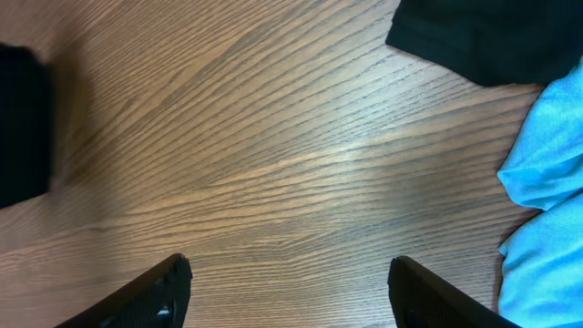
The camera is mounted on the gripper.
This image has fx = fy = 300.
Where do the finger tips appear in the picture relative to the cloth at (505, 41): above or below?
Below
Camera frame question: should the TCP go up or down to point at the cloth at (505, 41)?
Up
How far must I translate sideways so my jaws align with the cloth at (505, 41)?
Right by 13.3cm
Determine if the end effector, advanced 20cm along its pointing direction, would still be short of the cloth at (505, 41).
No
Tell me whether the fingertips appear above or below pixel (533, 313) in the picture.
Above
